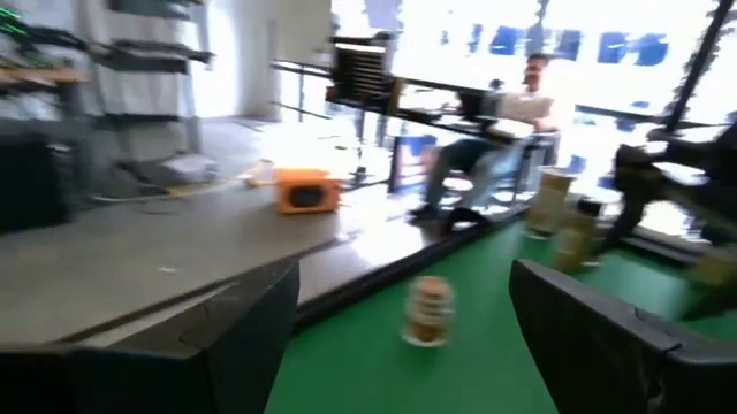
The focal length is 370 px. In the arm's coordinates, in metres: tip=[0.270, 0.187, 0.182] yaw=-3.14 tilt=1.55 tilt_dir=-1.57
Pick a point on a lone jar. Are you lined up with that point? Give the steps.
Lone jar: pixel (428, 311)
Where the gripper would land if it went straight down: below the picture
Gap right in the picture ≈ 0.055 m
Gap up in the picture ≈ 0.191 m
Picture right, in the arm's axes = (cos(yaw), sin(yaw)) = (cos(-3.14), sin(-3.14)) = (-1.000, -0.002)
Picture up, in the arm's axes = (-sin(yaw), cos(yaw)) = (0.002, -1.000)
Move = gap right · picture right + gap up · picture up = 0.055 · (-1.000, -0.002) + 0.191 · (0.002, -1.000) = (-0.055, -0.191) m
Goal = tip + move = (0.270, 0.187) + (-0.055, -0.191) = (0.215, -0.004) m
Distance to move = √((-0.055)² + (-0.191)²) = 0.199 m
Lined up (within 0.02 m)? 0.199 ≥ 0.02, so no
